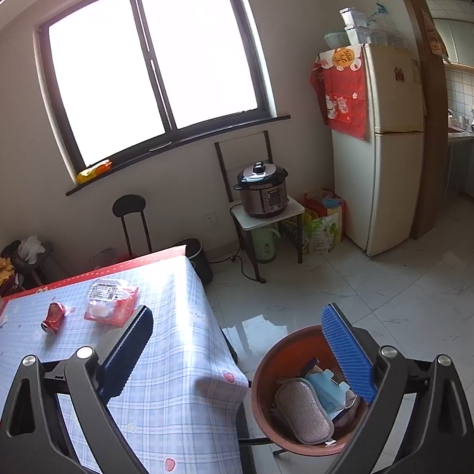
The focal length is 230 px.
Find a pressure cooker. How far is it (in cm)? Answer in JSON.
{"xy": [260, 185], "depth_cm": 113.5}
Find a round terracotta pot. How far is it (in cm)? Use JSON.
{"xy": [286, 357], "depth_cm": 40.1}
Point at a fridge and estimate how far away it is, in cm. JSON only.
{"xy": [378, 170], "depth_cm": 101.9}
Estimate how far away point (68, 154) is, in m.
1.126
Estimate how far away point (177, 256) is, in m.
0.642
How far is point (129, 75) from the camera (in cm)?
102.8
